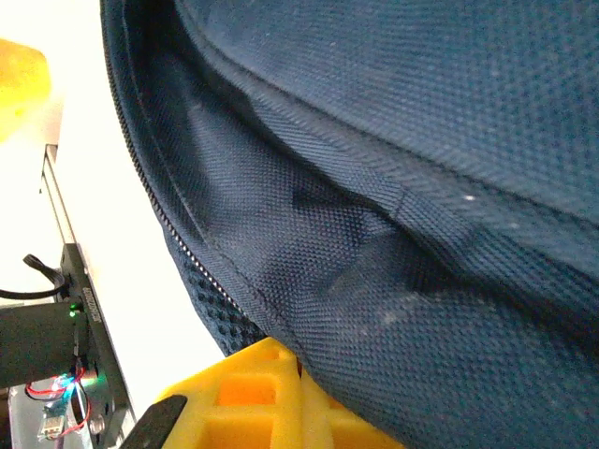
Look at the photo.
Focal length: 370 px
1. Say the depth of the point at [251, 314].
Approximately 7.7 centimetres
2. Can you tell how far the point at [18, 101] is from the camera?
Approximately 11.9 centimetres
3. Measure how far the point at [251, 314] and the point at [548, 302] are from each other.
Approximately 5.2 centimetres
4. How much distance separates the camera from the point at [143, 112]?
Approximately 10.0 centimetres
